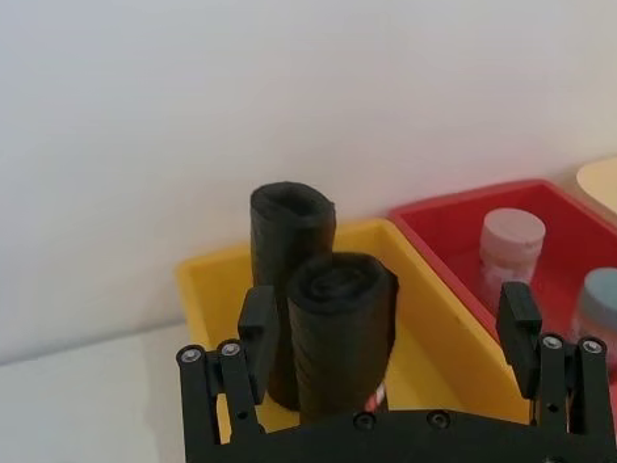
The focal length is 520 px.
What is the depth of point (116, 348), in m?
0.406
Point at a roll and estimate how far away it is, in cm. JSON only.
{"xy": [343, 294], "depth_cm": 22.5}
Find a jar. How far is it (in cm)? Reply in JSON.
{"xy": [512, 232], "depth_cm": 43.5}
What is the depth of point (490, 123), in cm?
47.7
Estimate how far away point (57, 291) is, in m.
0.364
